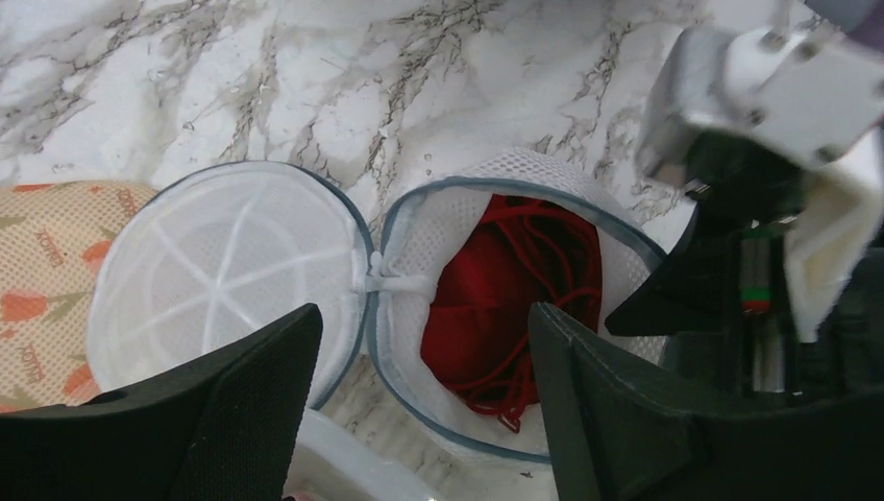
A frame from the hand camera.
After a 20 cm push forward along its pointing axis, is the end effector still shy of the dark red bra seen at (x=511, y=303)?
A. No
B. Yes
A
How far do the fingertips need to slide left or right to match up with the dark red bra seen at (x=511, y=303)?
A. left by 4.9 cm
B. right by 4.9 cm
B
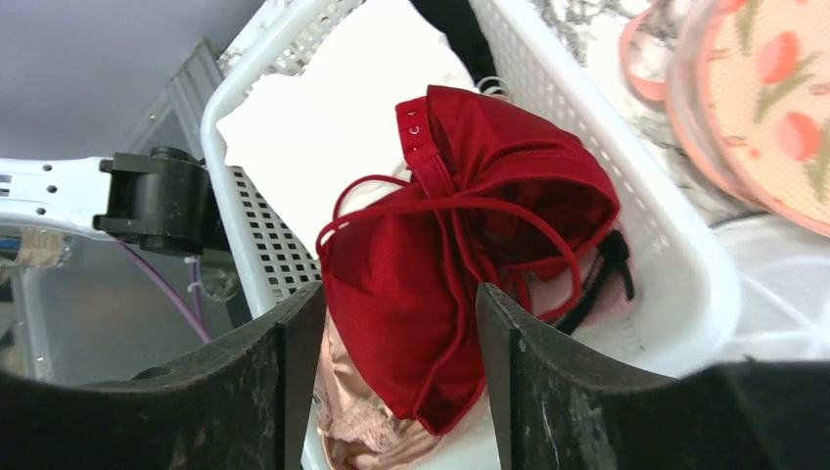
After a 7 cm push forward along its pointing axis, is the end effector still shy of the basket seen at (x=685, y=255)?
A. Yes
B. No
B
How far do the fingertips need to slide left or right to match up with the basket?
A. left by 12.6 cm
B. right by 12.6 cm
B
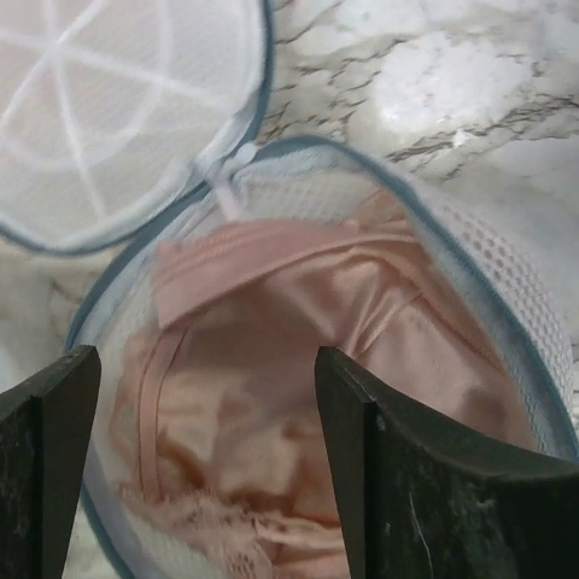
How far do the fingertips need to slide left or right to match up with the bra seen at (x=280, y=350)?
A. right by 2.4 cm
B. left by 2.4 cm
A
